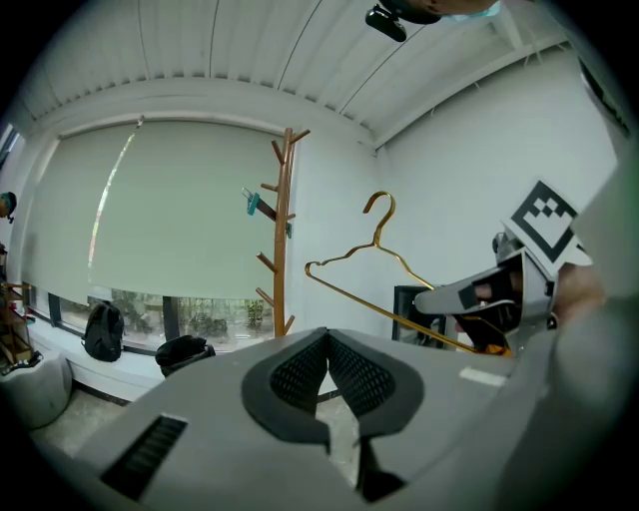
(1) Report the depth value at the point at (377, 264). Give it in metres. Leave out the unit.
Solution: 1.434
(2) Distance of the point at (372, 193) from camera < 3 m?
Solution: yep
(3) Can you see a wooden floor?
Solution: nope
